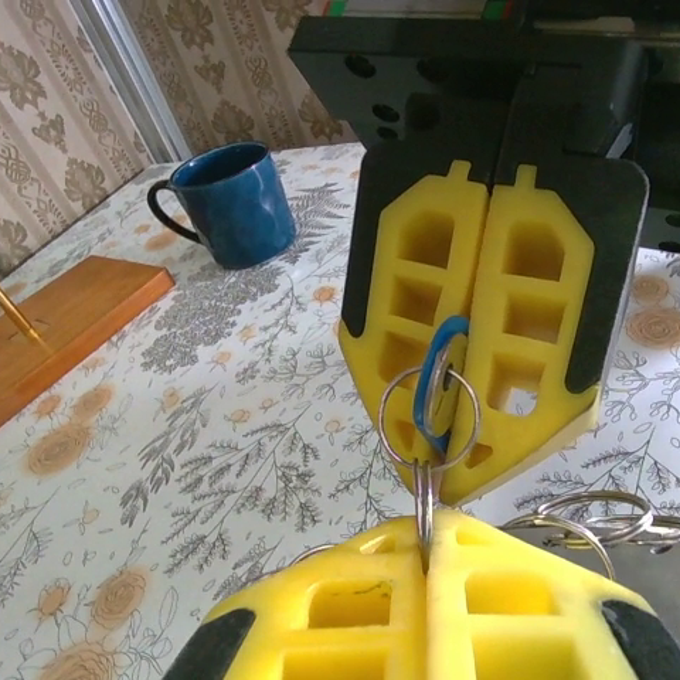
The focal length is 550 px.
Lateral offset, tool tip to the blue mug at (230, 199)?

0.156 metres left.

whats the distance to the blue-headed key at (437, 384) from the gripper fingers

0.028 metres.

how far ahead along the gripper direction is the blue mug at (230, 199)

0.386 metres.

